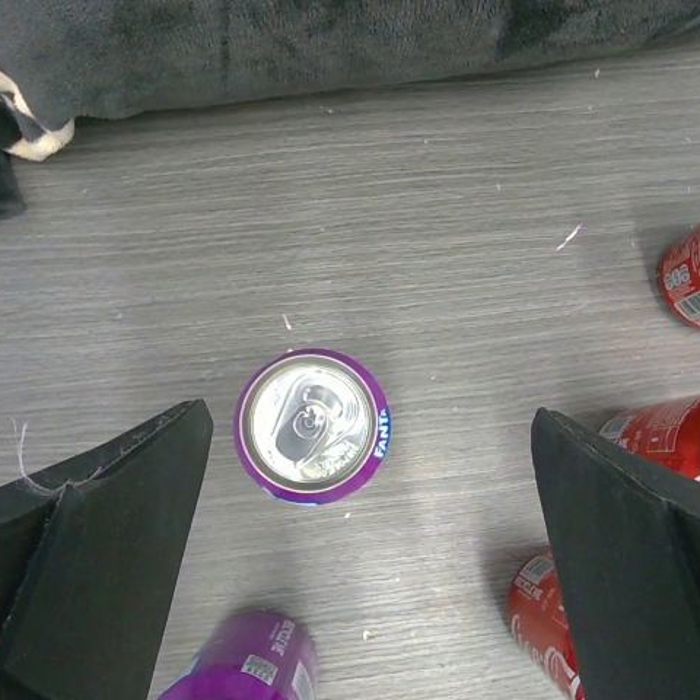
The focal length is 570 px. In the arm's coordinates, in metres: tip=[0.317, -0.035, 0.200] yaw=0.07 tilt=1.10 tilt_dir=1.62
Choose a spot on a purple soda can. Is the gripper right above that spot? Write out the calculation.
Purple soda can: pixel (311, 433)
Going straight down, the gripper lands at: (364, 438)
Gap right in the picture ≈ -0.020 m
Gap up in the picture ≈ 0.001 m
Picture right, in the arm's axes = (cos(yaw), sin(yaw)) = (cos(0.07), sin(0.07)) = (0.998, 0.070)
Picture up, in the arm's axes = (-sin(yaw), cos(yaw)) = (-0.070, 0.998)
Move = gap right × picture right + gap up × picture up = -0.020 × (0.998, 0.070) + 0.001 × (-0.070, 0.998) = (-0.020, 0.000) m
New position = tip + move = (0.317, -0.035) + (-0.020, 0.000) = (0.297, -0.035) m
Distance to move = √((-0.020)² + 0.000²) = 0.02000 m
Lined up (within 0.02 m)? 0.02000 ≥ 0.02, so no
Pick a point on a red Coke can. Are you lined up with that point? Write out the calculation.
Red Coke can: pixel (534, 598)
Going straight down, the gripper lands at: (364, 438)
Gap right in the picture ≈ 0.085 m
Gap up in the picture ≈ -0.072 m
Picture right, in the arm's axes = (cos(yaw), sin(yaw)) = (cos(0.07), sin(0.07)) = (0.998, 0.070)
Picture up, in the arm's axes = (-sin(yaw), cos(yaw)) = (-0.070, 0.998)
Move = gap right × picture right + gap up × picture up = 0.085 × (0.998, 0.070) + (-0.072) × (-0.070, 0.998) = (0.090, -0.066) m
New position = tip + move = (0.317, -0.035) + (0.090, -0.066) = (0.407, -0.101) m
Distance to move = √(0.090² + (-0.066)²) = 0.112 m
Lined up (within 0.02 m)? 0.112 ≥ 0.02, so no
